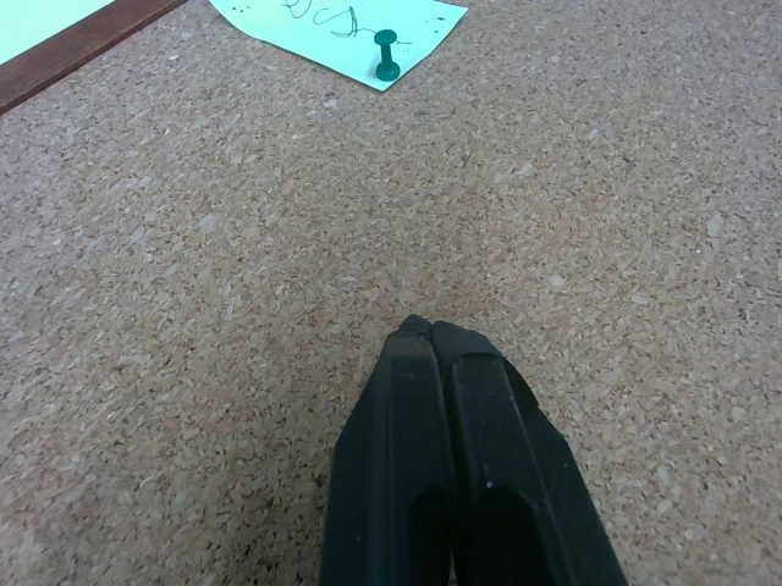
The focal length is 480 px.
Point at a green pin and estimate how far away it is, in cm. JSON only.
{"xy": [386, 72], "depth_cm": 15.3}
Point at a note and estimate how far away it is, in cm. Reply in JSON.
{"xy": [330, 31], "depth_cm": 16.7}
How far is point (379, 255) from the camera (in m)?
0.121
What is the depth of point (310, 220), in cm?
12.7
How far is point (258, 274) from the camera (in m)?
0.119
